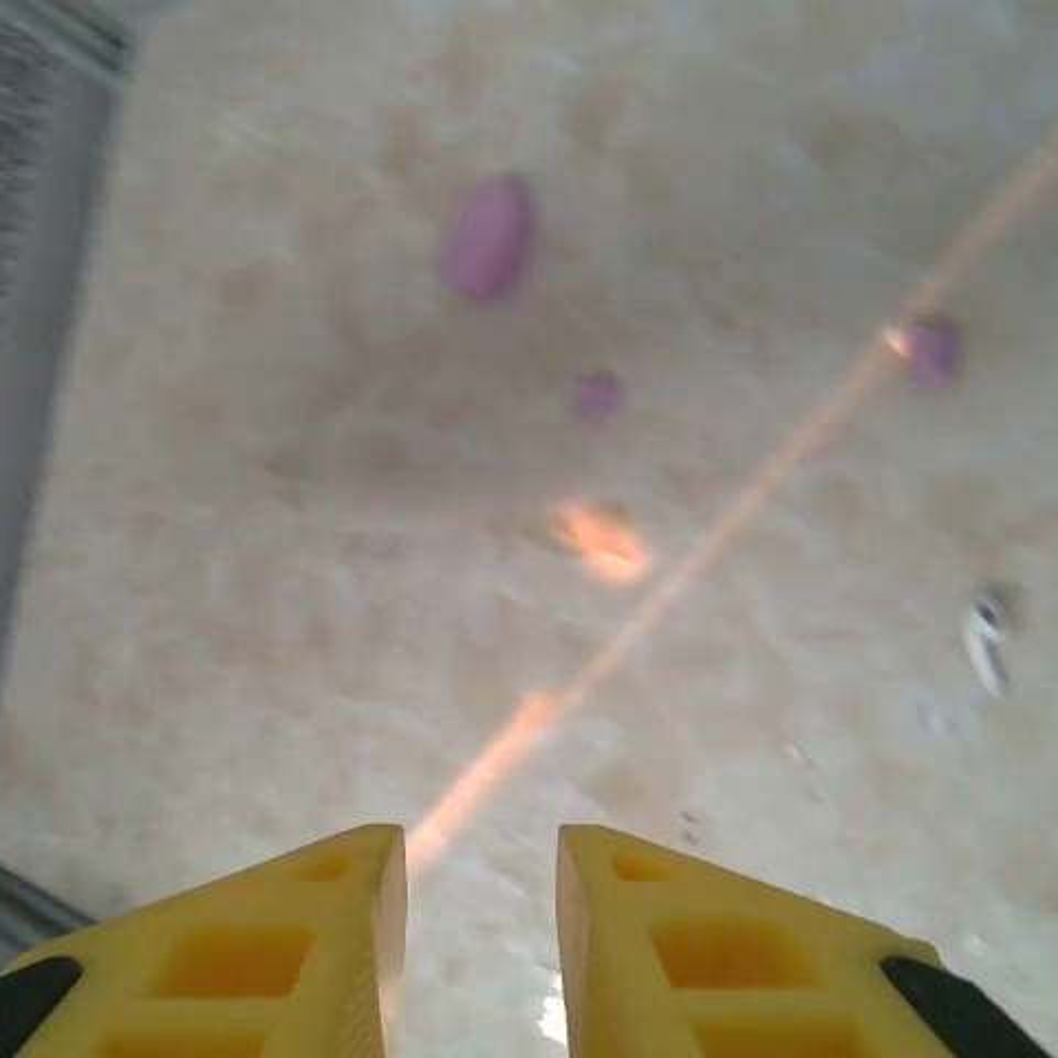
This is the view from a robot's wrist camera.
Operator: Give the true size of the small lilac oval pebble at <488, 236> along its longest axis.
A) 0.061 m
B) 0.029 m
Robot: A) 0.061 m
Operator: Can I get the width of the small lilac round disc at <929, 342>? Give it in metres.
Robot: 0.019 m
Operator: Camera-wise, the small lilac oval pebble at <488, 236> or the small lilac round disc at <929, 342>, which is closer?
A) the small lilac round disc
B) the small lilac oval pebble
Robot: A) the small lilac round disc
